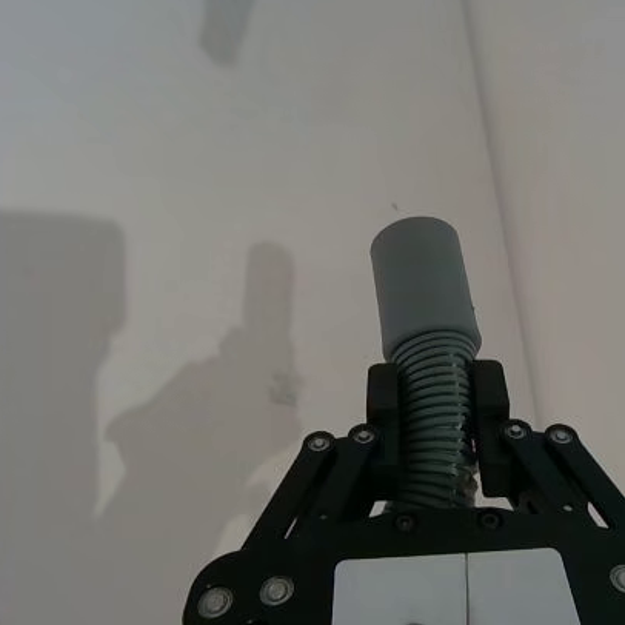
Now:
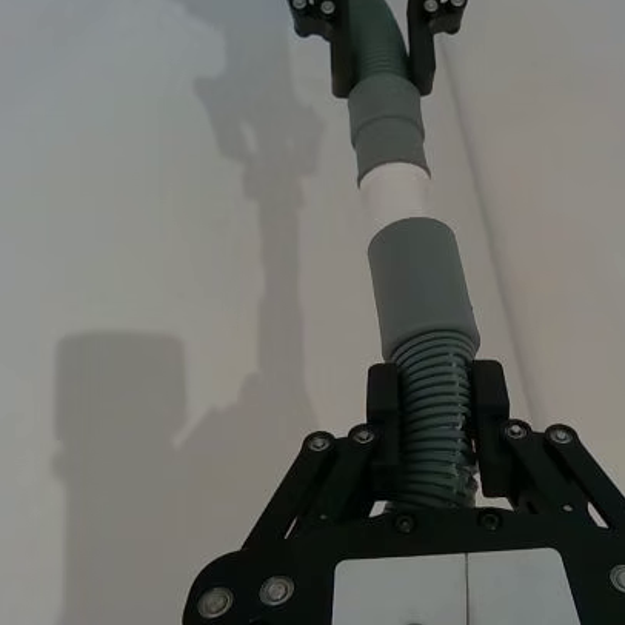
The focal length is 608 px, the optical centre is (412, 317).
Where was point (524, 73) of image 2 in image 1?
out of view
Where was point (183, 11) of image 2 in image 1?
out of view
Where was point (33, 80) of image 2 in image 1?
out of view
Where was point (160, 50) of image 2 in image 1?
out of view
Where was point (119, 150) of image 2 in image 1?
out of view
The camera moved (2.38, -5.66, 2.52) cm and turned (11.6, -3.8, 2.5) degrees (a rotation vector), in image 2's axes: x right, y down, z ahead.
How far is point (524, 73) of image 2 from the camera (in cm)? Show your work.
In image 1: out of view, so can't triangulate
Estimated depth ≈ 56.0 cm
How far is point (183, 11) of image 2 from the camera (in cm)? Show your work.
In image 1: out of view, so can't triangulate
Estimated depth ≈ 39.3 cm
